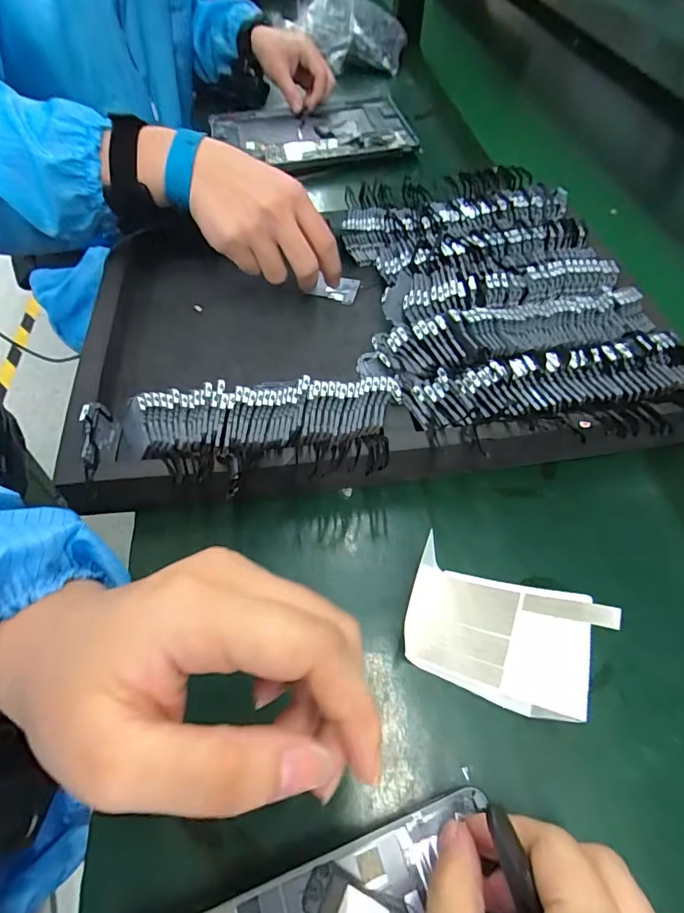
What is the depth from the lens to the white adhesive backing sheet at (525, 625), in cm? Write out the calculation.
Edge pixels: (409, 595), (589, 670)
Actual span across the view ≈ 10.3 cm
Span in pixels = sqrt((589 - 409)^2 + (670 - 595)^2) = 195 px
Focal length ≈ 460 px
Depth = focal length * actual span / span in pixels = 460 * 10.3 / 195 = 24.3 cm
